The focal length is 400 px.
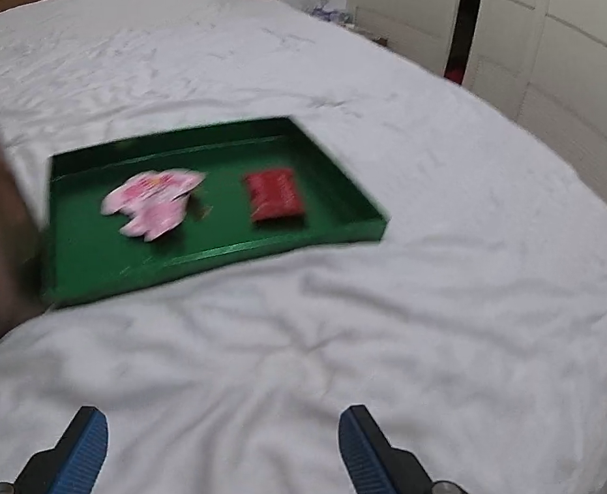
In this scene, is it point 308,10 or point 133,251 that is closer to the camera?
point 133,251

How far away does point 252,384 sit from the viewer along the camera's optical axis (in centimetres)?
24.5

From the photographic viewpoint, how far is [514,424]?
0.254 metres

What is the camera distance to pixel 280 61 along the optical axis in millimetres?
807

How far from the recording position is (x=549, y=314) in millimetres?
348

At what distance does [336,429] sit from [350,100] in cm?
56.4

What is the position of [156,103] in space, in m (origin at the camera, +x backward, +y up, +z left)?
(-0.546, 0.221, 0.207)

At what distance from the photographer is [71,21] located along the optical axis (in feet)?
3.470

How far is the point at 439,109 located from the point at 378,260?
1.572ft

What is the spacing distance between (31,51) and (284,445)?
1211 millimetres

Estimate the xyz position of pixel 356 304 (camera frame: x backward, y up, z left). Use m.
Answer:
(-0.313, -0.044, -0.042)

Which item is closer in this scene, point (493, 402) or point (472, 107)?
point (493, 402)

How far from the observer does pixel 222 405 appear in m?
0.227

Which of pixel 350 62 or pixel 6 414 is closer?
pixel 6 414

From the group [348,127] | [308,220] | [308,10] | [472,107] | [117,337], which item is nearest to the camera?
[117,337]

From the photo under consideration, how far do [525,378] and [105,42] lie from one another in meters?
1.143

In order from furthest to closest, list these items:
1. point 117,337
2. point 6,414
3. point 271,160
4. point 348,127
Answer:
1. point 348,127
2. point 271,160
3. point 117,337
4. point 6,414

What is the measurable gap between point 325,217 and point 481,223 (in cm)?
18.6

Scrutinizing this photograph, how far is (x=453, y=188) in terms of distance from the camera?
480 mm

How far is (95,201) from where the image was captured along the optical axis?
0.380m

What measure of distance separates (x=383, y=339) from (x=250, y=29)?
3.665 feet

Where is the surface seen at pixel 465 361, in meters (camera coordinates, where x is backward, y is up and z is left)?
(-0.285, -0.082, -0.128)

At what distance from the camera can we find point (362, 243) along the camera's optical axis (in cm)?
37.1
